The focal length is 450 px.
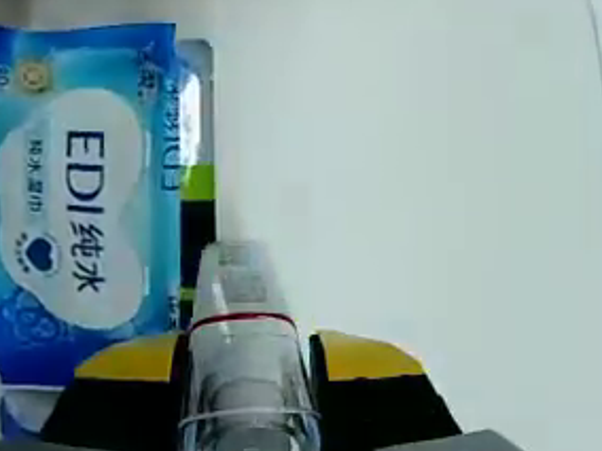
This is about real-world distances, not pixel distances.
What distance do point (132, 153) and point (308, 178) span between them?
0.302ft

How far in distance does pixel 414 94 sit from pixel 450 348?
0.507 feet

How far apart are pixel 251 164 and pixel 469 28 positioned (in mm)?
154

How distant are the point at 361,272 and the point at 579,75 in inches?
8.03

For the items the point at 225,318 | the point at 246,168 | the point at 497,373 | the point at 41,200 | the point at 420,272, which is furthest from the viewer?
the point at 497,373

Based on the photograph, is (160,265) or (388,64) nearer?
(160,265)

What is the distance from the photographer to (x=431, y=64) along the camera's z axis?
235 millimetres

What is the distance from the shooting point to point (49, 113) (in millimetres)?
168

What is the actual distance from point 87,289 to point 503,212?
233 mm

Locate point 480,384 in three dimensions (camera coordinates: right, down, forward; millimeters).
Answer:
(121, 110, 271)

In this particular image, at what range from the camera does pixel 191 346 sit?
4.28 inches

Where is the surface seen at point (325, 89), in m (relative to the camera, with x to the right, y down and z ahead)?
(0.014, -0.070, 0.226)

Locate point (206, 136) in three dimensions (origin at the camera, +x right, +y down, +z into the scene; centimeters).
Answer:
(-4.8, -4.5, 21.9)

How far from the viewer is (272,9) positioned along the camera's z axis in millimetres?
215

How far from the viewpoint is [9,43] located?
0.153 meters

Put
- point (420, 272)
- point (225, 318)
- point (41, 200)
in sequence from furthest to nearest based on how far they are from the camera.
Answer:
point (420, 272), point (41, 200), point (225, 318)

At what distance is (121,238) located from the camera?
185 millimetres

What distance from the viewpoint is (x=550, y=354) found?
0.280 meters

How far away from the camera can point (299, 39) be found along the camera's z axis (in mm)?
220

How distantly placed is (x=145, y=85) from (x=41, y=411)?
6.78 inches

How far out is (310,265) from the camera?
238 millimetres

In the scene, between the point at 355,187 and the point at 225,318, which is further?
the point at 355,187

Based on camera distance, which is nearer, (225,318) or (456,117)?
(225,318)
